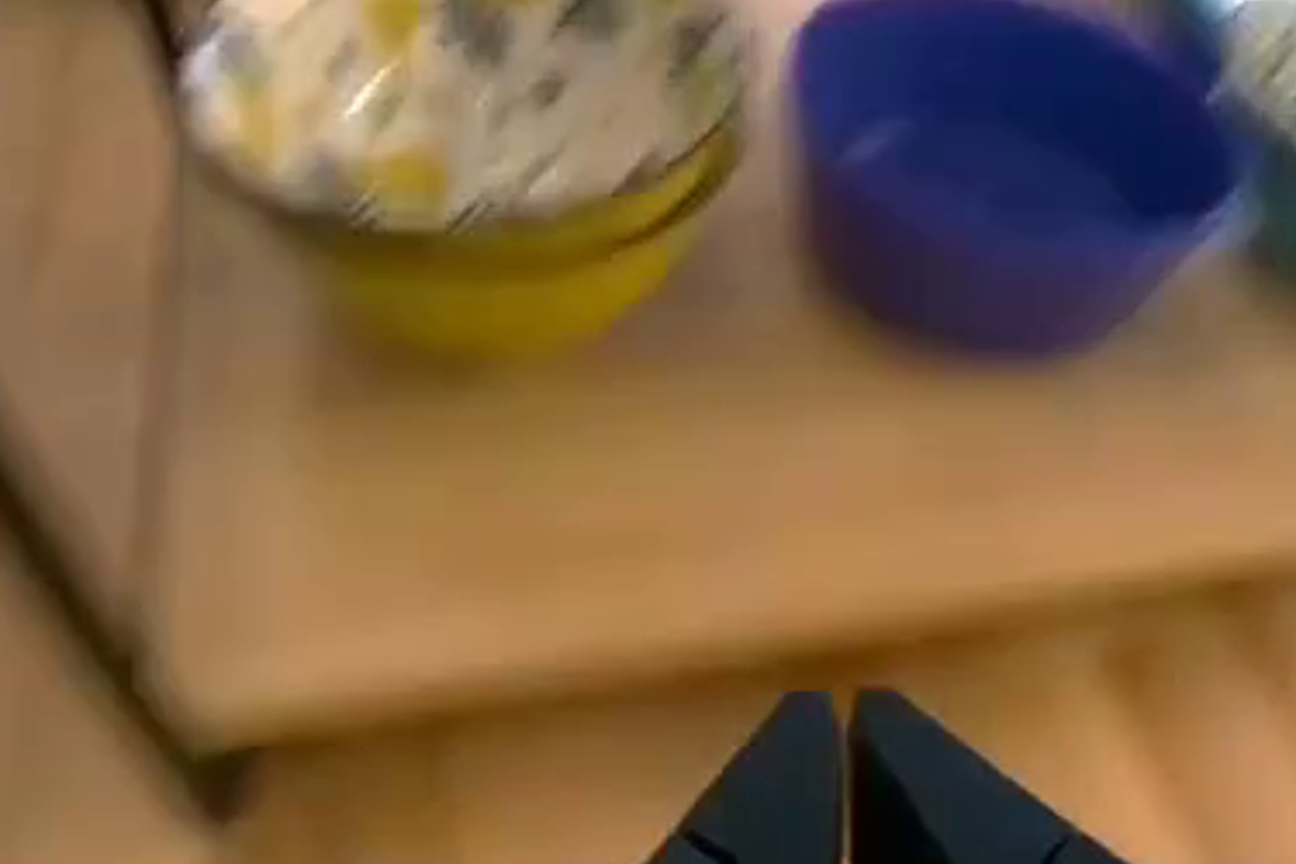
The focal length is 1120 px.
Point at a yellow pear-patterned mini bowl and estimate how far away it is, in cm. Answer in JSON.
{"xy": [464, 74], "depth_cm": 28.3}
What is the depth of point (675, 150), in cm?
26.1
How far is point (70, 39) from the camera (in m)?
0.40
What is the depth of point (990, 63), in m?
0.32
